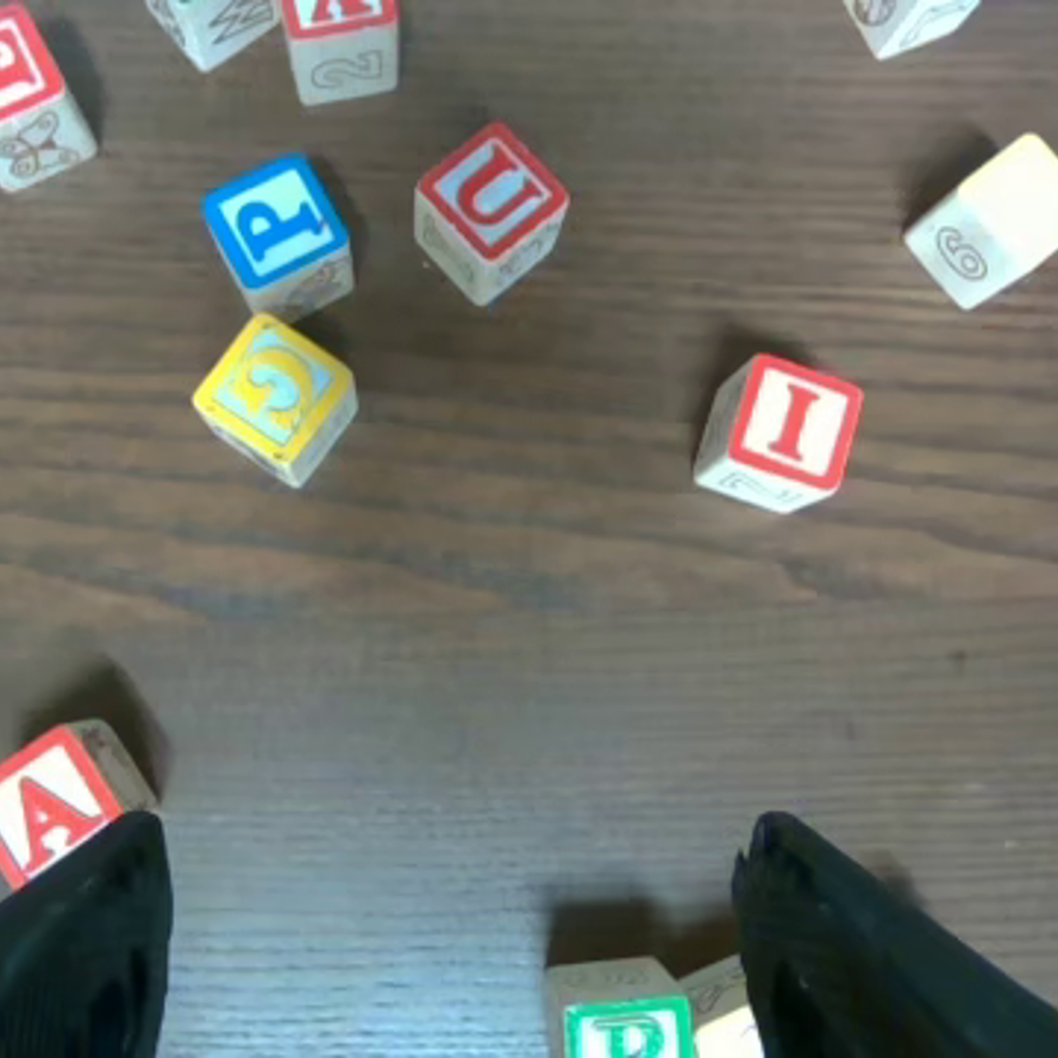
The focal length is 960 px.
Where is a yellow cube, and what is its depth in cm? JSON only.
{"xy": [274, 398], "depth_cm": 23.9}
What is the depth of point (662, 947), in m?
0.253
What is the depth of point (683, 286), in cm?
28.0
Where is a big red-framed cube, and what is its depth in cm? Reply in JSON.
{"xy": [783, 415], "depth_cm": 24.5}
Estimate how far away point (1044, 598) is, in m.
0.272
